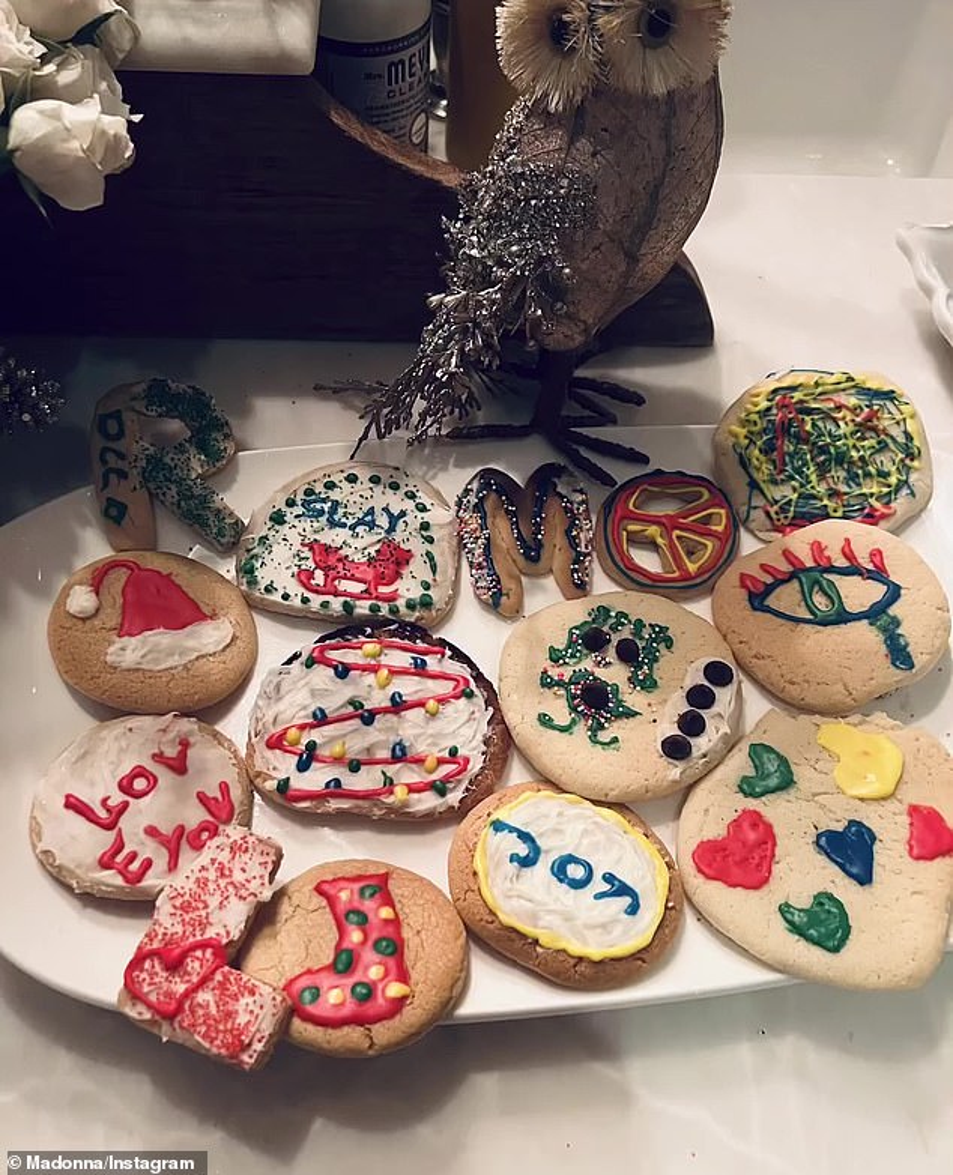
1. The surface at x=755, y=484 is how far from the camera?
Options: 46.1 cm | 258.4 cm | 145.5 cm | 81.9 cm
81.9 cm
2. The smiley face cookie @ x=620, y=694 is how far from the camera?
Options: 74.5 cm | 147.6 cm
74.5 cm
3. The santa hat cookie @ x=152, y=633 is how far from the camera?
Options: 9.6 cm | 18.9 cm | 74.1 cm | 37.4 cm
74.1 cm
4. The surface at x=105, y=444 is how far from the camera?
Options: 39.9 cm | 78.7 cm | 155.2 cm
78.7 cm
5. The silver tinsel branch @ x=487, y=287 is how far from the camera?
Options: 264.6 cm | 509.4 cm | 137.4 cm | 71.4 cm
71.4 cm
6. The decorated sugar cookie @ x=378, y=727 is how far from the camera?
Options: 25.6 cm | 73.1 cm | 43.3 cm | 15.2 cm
73.1 cm
